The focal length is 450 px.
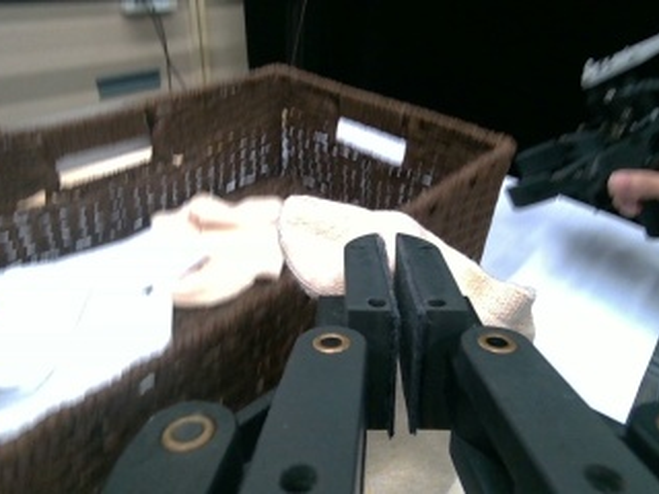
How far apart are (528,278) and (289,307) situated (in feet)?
0.918

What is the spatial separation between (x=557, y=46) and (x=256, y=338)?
1.236 metres

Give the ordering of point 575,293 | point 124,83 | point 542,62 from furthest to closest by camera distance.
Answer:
point 124,83 > point 542,62 > point 575,293

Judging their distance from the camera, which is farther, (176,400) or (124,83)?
(124,83)

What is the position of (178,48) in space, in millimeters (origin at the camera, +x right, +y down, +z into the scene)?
(-532, -701, 1584)

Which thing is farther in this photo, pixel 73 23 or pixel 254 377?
pixel 73 23

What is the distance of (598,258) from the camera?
42.8 centimetres

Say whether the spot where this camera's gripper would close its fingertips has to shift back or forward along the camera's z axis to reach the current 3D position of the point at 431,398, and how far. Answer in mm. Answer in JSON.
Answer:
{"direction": "back", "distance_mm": 32}

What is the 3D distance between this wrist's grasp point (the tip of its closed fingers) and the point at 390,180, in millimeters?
312

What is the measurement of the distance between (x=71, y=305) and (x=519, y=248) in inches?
15.25

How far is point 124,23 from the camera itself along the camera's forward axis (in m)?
1.418

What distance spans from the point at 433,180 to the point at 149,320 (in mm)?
248

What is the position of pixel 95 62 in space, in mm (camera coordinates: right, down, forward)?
(-735, -581, 1420)

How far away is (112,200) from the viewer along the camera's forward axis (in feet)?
1.261

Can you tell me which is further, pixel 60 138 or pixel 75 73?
pixel 75 73

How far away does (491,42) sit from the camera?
4.015 ft

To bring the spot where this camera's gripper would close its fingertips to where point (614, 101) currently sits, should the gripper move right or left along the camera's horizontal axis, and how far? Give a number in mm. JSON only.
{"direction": "right", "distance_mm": 212}

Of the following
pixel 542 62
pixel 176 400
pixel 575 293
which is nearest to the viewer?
pixel 176 400

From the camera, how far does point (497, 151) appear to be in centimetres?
31.7

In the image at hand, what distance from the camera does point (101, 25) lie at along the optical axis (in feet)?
4.528

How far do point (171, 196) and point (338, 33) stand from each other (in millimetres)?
1372

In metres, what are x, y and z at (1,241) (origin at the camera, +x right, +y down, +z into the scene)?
(-0.244, -0.004, 0.336)

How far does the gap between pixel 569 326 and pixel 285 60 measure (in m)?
1.472

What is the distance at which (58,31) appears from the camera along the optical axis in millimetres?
1310

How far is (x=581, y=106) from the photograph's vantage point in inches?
44.33

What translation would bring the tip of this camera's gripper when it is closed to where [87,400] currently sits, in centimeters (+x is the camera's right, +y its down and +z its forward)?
(-8.8, 4.0, 2.7)

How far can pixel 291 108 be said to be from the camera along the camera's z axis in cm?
46.8
